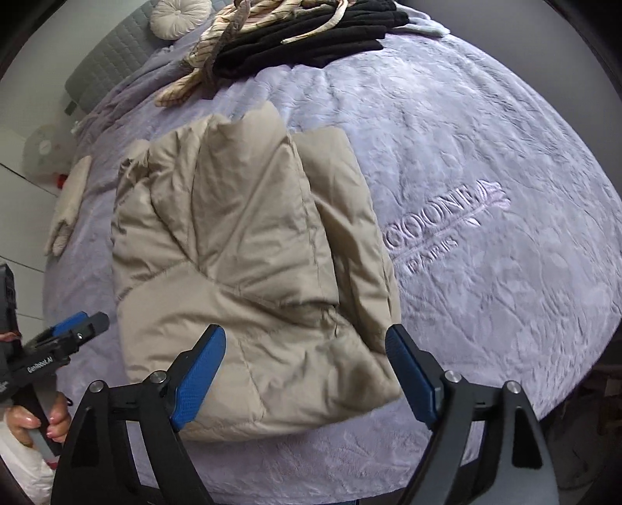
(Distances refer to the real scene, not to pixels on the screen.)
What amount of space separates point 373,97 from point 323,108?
90 millimetres

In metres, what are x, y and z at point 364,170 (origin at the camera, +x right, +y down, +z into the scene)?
(0.075, -0.121, 0.286)

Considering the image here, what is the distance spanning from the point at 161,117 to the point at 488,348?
94.3 cm

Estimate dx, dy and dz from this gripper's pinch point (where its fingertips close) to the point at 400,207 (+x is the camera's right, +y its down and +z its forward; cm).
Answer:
(11.0, -10.3, 13.2)

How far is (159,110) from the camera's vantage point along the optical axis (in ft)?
1.942

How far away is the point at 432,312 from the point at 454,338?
0.132 ft

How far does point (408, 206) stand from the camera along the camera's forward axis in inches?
10.16

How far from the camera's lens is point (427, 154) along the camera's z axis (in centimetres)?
27.2

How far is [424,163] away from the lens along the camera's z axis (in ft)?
0.884

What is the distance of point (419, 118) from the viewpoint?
287 mm

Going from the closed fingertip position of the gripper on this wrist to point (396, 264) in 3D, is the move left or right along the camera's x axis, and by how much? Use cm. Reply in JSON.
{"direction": "right", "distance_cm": 9.5}

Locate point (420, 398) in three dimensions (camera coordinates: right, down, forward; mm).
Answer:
(42, 49, 70)

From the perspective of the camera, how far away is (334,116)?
0.328 meters

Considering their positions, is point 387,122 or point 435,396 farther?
point 387,122

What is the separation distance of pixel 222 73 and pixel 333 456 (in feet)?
2.571

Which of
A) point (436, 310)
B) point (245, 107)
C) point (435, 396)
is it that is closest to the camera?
point (435, 396)

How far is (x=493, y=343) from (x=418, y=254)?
0.140 meters

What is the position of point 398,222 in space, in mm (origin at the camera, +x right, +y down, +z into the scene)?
(105, -48, 256)

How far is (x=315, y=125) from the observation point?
0.335 m

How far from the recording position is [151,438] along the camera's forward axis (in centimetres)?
4.3

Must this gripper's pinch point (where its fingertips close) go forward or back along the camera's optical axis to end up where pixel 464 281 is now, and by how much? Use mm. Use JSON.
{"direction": "forward", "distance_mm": 85}

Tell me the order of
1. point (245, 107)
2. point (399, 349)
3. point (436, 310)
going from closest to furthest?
point (399, 349) < point (436, 310) < point (245, 107)

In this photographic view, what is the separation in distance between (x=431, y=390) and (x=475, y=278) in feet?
0.684

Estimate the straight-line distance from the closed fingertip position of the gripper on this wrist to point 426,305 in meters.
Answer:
0.156

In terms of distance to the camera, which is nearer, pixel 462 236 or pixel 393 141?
pixel 462 236

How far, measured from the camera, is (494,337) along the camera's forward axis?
0.198m

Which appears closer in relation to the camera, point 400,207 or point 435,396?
point 435,396
